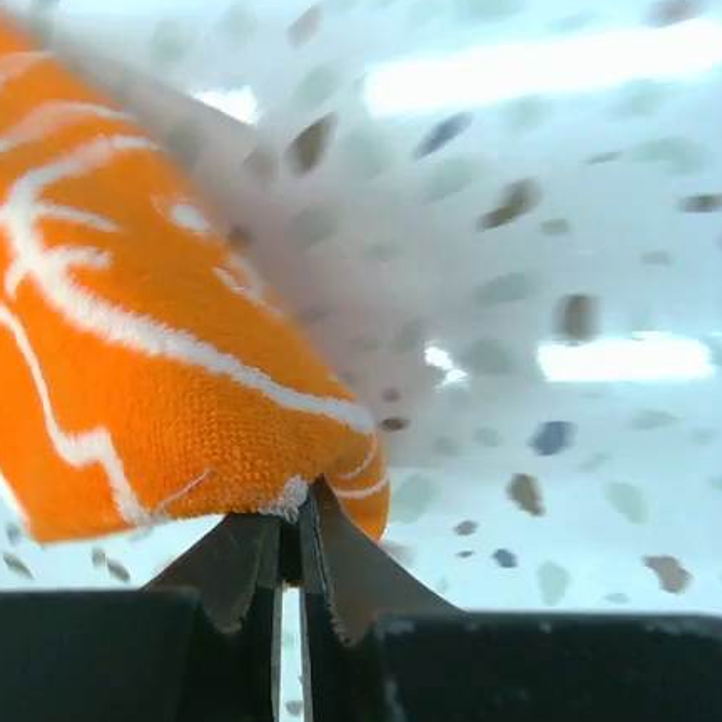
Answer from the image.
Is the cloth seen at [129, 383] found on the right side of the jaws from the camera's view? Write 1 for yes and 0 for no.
0
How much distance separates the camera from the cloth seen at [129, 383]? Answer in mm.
137
